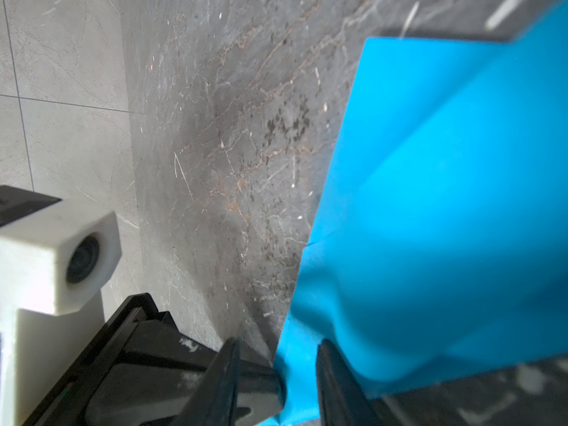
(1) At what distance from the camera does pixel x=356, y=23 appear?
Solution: Seen from the camera, pixel x=356, y=23 lies at a depth of 74 mm.
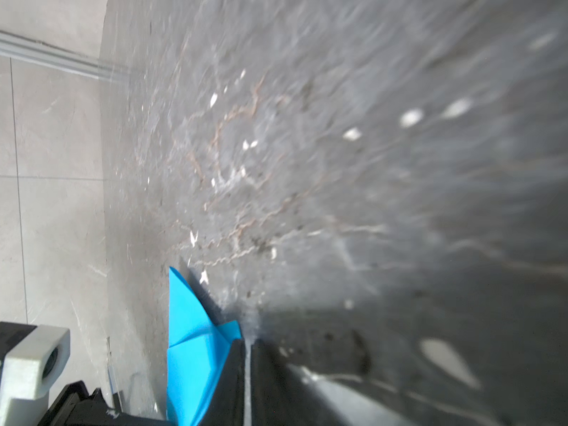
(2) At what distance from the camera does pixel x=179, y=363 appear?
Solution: Seen from the camera, pixel x=179, y=363 lies at a depth of 147 mm.
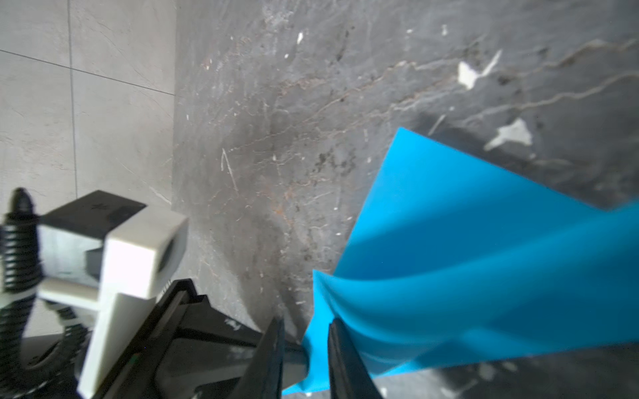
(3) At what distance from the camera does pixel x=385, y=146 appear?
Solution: Seen from the camera, pixel x=385, y=146 lies at a depth of 102 mm.
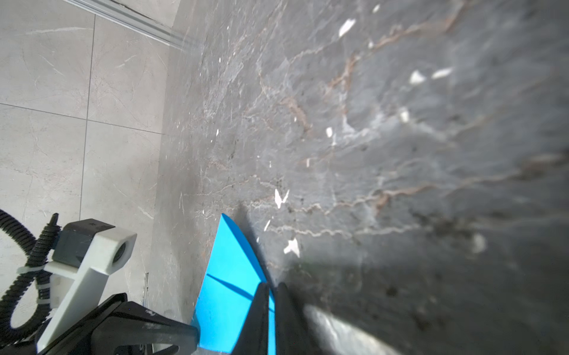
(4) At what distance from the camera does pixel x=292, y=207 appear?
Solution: Seen from the camera, pixel x=292, y=207 lies at a depth of 97 mm.
